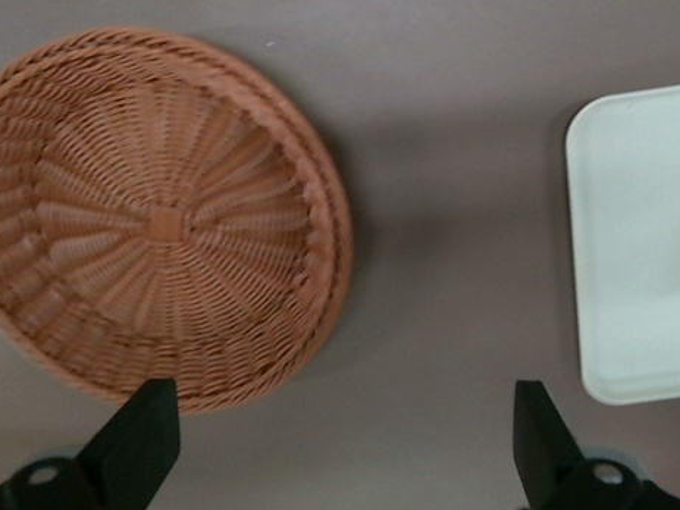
### From where this photo was taken, how far away is the tray located at 668,243? Reply in plain English.
The tray located at 668,243 appears at a camera distance of 0.456 m.

### Approach-axis distance from fingertips to the basket located at 147,219, please. Reply in plain English.
The forward offset of the basket located at 147,219 from the gripper's fingertips along the approach axis is 0.288 m.

### The basket located at 147,219 sideways from the fingers: how far? Reply in plain English.
The horizontal offset in the image from the tool tip to the basket located at 147,219 is 0.180 m to the left.

